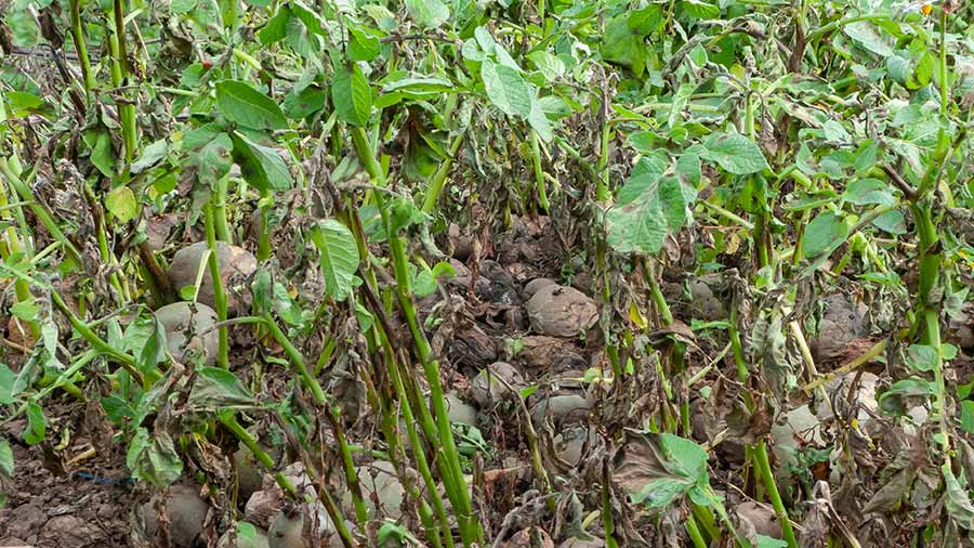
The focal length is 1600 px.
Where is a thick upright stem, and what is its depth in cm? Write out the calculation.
Pixel: (216, 284)
Edge pixels: (208, 204), (225, 368)
Size in the image = sqrt((225 - 208)^2 + (368 - 204)^2) = 165 px
Actual size: about 15.7 cm
Depth = focal length * actual size / size in the image = 1600 * 15.7 / 165 = 152.2 cm
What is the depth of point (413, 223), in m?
1.281
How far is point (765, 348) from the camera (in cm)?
127.1
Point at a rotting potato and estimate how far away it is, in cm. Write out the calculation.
Pixel: (228, 273)
Edge pixels: (170, 264), (249, 276)
Size in the image = sqrt((249 - 170)^2 + (276 - 264)^2) = 80 px
Actual size: about 9.4 cm
Depth = focal length * actual size / size in the image = 1600 * 9.4 / 80 = 188.0 cm
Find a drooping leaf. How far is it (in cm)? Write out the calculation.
Pixel: (658, 467)
Edge pixels: (613, 464), (706, 470)
Size in the image = sqrt((706 - 613)^2 + (470 - 464)^2) = 93 px
Actual size: about 7.2 cm
Depth = focal length * actual size / size in the image = 1600 * 7.2 / 93 = 123.9 cm
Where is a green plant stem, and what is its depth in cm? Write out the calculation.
Pixel: (929, 304)
Edge pixels: (922, 198), (946, 456)
Size in the image = sqrt((946 - 922)^2 + (456 - 198)^2) = 259 px
Actual size: about 20.9 cm
Depth = focal length * actual size / size in the image = 1600 * 20.9 / 259 = 129.1 cm
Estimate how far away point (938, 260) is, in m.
1.286
